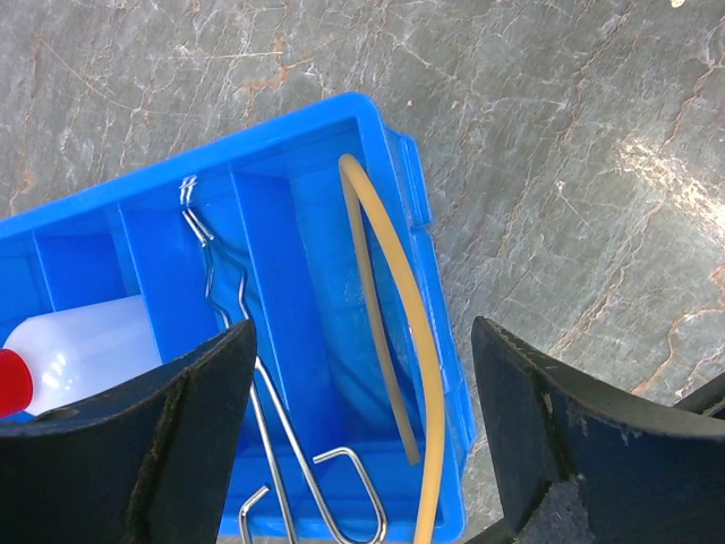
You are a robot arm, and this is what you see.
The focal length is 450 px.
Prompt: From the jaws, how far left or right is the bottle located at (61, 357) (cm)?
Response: Left 16.1cm

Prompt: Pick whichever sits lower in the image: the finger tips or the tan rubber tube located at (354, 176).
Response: The finger tips

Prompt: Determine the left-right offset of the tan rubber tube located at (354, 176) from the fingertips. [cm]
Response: Left 0.4cm

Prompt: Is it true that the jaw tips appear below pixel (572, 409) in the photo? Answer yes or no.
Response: No

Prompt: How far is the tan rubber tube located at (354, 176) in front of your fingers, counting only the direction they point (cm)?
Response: Approximately 6.8cm

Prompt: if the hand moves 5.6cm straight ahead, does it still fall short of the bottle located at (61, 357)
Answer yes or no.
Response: No

